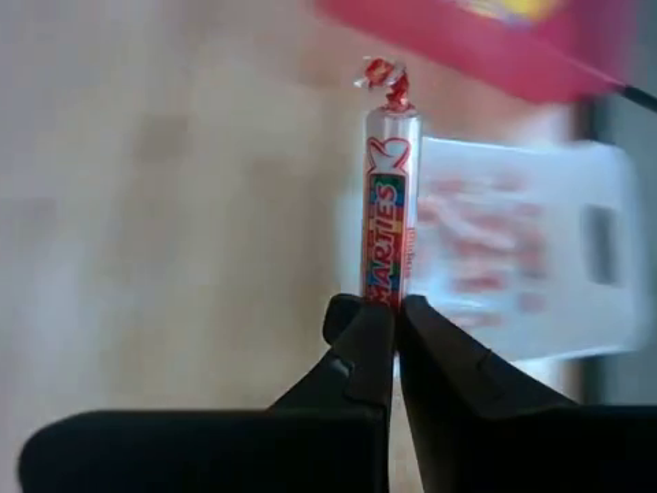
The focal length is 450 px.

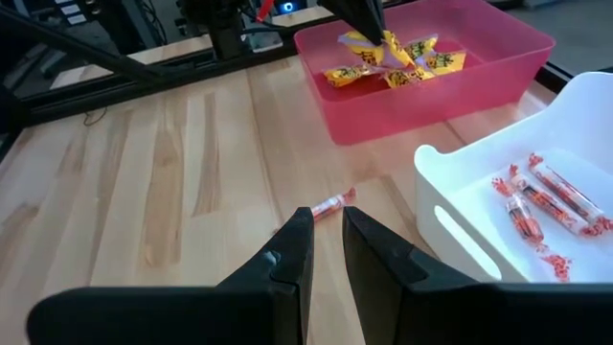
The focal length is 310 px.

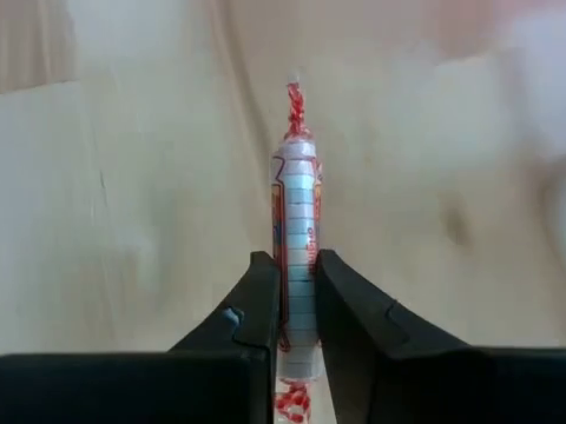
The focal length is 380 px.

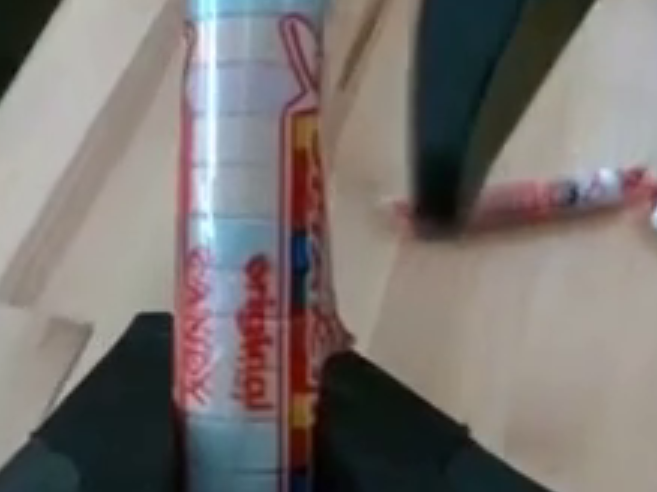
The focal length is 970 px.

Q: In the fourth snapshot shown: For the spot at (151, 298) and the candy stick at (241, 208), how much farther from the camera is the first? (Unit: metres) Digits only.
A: 0.244
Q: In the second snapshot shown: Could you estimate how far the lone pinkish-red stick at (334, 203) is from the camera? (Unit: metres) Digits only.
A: 0.304
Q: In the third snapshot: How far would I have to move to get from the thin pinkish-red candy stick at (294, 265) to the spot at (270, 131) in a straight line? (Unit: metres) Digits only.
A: 0.064
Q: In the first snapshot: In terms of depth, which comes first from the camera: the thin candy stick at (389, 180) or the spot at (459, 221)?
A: thin candy stick at (389, 180)
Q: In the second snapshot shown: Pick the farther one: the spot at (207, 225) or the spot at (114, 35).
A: spot at (114, 35)
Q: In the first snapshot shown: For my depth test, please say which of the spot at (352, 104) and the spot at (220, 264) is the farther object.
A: spot at (352, 104)
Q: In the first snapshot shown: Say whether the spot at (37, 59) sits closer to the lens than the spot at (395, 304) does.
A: No.
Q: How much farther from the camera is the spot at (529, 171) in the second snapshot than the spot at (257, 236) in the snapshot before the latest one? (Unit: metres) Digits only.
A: 0.143
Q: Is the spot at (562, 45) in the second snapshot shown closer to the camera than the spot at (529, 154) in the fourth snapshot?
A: No.
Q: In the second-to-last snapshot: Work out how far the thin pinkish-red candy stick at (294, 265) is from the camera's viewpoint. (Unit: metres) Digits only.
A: 0.098
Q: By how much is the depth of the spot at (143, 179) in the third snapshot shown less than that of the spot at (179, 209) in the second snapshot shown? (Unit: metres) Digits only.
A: 0.200
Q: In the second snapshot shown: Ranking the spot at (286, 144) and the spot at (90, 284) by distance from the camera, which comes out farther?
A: spot at (286, 144)
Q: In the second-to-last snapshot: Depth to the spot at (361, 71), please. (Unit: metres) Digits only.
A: 0.151
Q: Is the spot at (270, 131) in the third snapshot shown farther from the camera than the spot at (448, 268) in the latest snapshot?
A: No.
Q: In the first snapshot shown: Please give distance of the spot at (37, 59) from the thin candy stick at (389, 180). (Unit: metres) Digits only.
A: 0.242
